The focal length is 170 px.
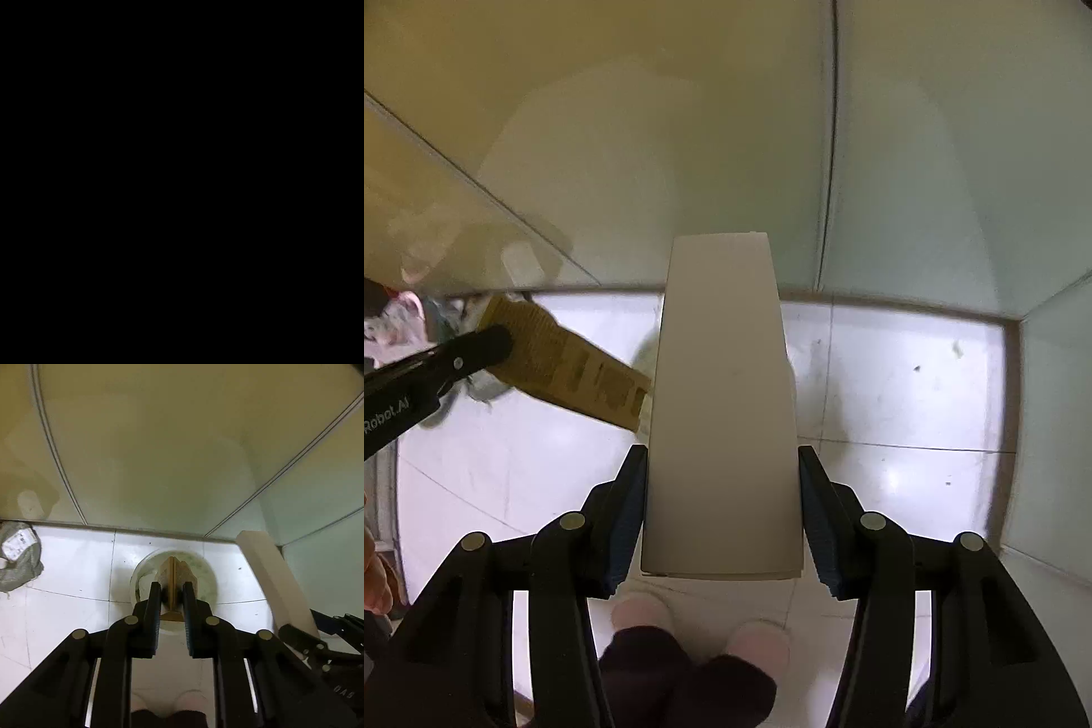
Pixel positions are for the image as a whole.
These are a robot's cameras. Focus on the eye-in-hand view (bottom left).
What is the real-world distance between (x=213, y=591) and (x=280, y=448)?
30.6 centimetres

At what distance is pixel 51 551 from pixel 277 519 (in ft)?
2.109

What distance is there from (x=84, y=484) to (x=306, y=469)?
0.373 metres

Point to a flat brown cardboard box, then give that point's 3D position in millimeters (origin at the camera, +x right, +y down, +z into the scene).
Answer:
(172,579), at (-7, 25, 127)

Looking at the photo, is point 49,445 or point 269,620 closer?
point 49,445

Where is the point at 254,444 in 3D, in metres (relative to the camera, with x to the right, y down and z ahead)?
(0.094, -0.128, 0.178)

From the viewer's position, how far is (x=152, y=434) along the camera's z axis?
171 millimetres

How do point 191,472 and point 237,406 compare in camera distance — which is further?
point 191,472

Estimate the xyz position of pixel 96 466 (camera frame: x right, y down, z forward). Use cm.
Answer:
(-12.6, -11.9, 21.4)

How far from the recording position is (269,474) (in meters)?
0.230

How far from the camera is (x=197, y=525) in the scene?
0.443m

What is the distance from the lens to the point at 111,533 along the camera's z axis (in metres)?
0.482

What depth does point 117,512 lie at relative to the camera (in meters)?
0.354

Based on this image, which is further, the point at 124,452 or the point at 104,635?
the point at 124,452

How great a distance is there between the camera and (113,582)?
44.7 centimetres

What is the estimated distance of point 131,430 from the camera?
16.1cm

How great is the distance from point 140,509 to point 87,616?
32.6 centimetres

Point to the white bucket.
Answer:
[142, 568]

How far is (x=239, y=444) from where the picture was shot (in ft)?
0.593
